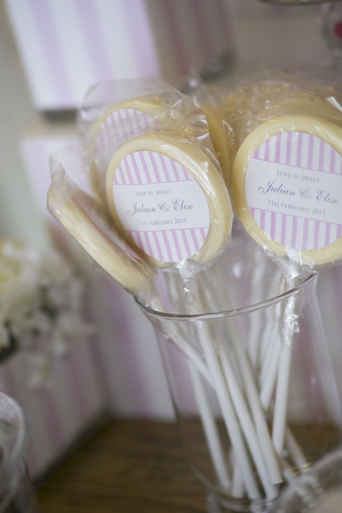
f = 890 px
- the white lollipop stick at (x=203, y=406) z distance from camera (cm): 44.3
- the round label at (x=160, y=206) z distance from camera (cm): 40.4
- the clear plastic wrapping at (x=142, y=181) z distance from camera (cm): 40.4
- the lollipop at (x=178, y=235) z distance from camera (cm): 40.6
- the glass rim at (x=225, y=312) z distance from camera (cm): 39.7
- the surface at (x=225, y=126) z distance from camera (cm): 41.5
